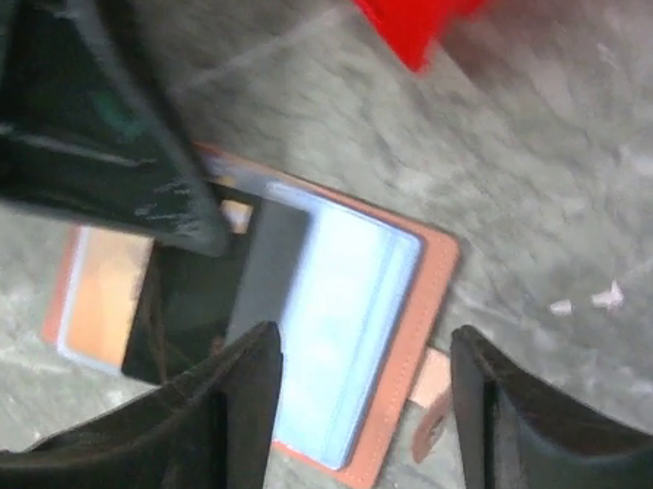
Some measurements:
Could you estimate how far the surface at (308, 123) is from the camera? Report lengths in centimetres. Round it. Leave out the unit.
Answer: 22
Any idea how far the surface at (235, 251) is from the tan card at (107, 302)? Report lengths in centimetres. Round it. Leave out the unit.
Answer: 6
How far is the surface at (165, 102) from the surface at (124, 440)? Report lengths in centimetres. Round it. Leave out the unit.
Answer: 14
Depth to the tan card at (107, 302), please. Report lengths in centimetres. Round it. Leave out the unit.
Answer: 25
